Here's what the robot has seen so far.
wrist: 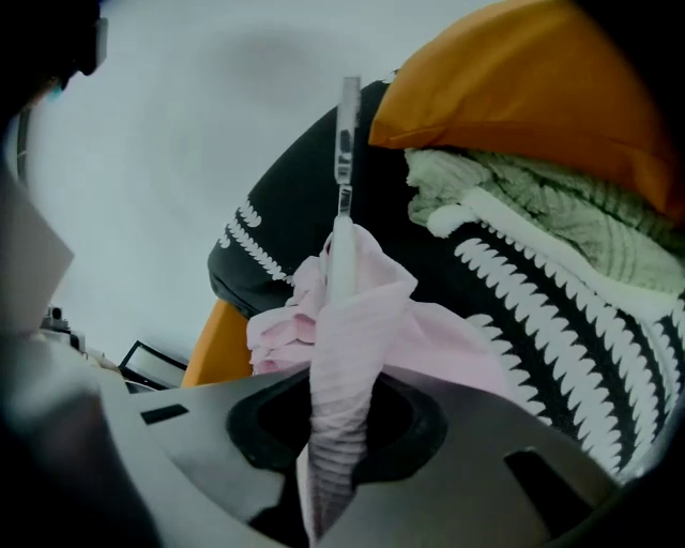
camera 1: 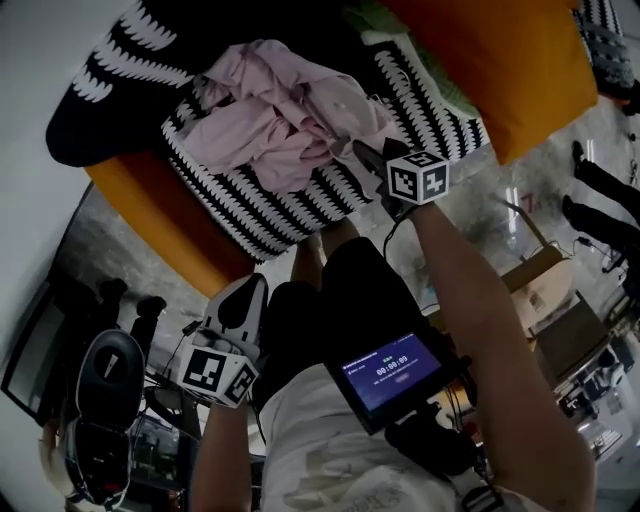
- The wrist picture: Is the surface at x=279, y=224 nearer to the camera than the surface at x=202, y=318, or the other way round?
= surface at x=279, y=224
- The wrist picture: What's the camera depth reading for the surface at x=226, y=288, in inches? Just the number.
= 19.0
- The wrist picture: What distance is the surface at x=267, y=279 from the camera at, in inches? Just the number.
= 18.2
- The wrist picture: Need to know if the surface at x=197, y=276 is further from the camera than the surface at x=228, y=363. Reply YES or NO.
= YES
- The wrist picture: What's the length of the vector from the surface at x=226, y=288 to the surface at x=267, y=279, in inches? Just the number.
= 6.9
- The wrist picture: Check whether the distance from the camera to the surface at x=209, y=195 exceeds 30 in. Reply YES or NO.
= NO
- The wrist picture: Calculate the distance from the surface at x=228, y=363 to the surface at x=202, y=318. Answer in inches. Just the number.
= 23.3
